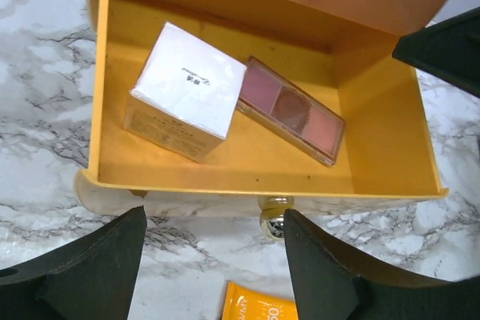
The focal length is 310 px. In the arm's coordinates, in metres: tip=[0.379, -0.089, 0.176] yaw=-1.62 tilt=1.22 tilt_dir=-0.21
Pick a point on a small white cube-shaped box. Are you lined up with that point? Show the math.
Small white cube-shaped box: at (185, 93)
Going straight down, the gripper lands at: (151, 245)
Gap right in the picture ≈ -0.013 m (measured in the arm's xy plane; from this camera angle, the point appears right of the landing spot)
Gap up in the picture ≈ 0.070 m
Picture right, in the arm's axes = (cos(yaw), sin(yaw)) = (cos(-1.62), sin(-1.62)) = (-0.049, -0.999)
Picture up, in the arm's axes = (-sin(yaw), cos(yaw)) = (0.999, -0.049)
Move = gap right × picture right + gap up × picture up = -0.013 × (-0.049, -0.999) + 0.070 × (0.999, -0.049) = (0.071, 0.010) m
Goal = tip + move = (0.379, -0.089) + (0.071, 0.010) = (0.450, -0.079) m
Distance to move = √(0.071² + 0.010²) = 0.072 m
Lined up (within 0.02 m)? 0.072 ≥ 0.02, so no
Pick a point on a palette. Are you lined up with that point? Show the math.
Palette: at (271, 100)
Going straight down, the gripper lands at: (151, 245)
Gap right in the picture ≈ 0.067 m
Gap up in the picture ≈ 0.106 m
Picture right, in the arm's axes = (cos(yaw), sin(yaw)) = (cos(-1.62), sin(-1.62)) = (-0.049, -0.999)
Picture up, in the arm's axes = (-sin(yaw), cos(yaw)) = (0.999, -0.049)
Move = gap right × picture right + gap up × picture up = 0.067 × (-0.049, -0.999) + 0.106 × (0.999, -0.049) = (0.103, -0.072) m
Goal = tip + move = (0.379, -0.089) + (0.103, -0.072) = (0.482, -0.161) m
Distance to move = √(0.103² + (-0.072)²) = 0.126 m
Lined up (within 0.02 m)? 0.126 ≥ 0.02, so no
